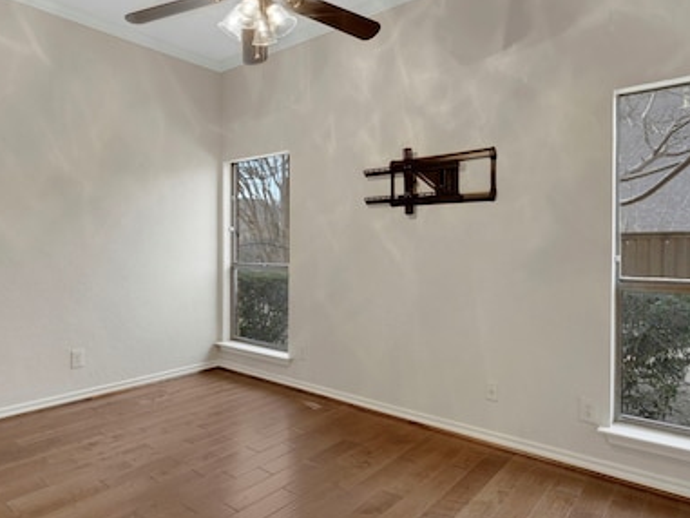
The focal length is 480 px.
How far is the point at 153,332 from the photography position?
13.3 ft

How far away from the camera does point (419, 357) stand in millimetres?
3350

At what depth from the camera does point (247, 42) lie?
2260 millimetres

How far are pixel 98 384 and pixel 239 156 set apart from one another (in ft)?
7.69

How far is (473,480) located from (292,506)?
0.98 meters

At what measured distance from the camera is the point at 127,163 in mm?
3797

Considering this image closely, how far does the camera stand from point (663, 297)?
2672mm

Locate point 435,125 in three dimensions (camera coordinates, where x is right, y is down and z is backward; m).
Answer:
(0.58, -0.89, -3.27)

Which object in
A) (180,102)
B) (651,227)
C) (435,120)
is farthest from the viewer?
(180,102)

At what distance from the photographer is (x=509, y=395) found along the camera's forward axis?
3.00 m

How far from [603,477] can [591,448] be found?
0.47 ft

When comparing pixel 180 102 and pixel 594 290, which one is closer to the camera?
pixel 594 290

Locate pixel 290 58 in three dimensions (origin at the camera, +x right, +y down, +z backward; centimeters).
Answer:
(-49, -170, -400)

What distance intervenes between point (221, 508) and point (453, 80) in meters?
2.82

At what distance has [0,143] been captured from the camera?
9.93ft

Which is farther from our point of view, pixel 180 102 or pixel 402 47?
pixel 180 102

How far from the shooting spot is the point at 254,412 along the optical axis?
345 centimetres

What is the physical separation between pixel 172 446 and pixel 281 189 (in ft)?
7.68

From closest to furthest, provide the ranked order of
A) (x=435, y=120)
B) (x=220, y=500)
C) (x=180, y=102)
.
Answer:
(x=220, y=500) < (x=435, y=120) < (x=180, y=102)

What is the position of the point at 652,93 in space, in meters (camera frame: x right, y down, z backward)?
(1.56, -0.86, -2.64)

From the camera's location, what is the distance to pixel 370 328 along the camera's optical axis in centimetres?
360

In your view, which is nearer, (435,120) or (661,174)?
(661,174)

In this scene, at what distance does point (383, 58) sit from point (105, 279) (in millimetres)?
2739
